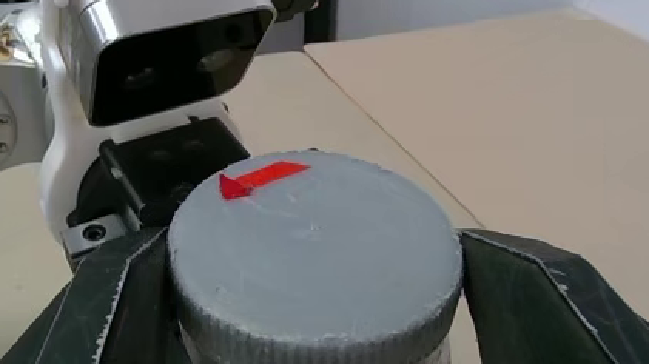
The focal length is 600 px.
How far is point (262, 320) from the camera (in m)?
0.083
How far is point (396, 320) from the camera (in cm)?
8.3
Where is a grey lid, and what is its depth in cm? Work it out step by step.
Location: (316, 281)
Edges: (173, 269), (461, 269)
Size in pixels = 461 − 173 = 288 px
Real size ≈ 4.4 cm
Distance from the camera = focal length × real size / size in pixels = 600 × 4.4 / 288 = 9.2 cm
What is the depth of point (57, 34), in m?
0.145
